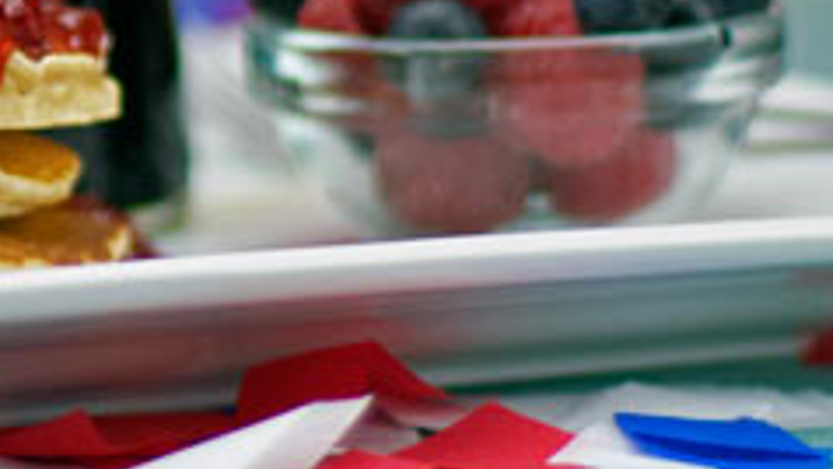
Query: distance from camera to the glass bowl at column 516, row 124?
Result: 44.2 centimetres
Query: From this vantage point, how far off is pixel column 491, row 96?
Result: 44.2 centimetres
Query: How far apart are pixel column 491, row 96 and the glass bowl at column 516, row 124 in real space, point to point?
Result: 0.5 centimetres
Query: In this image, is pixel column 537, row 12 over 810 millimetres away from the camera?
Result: Nope
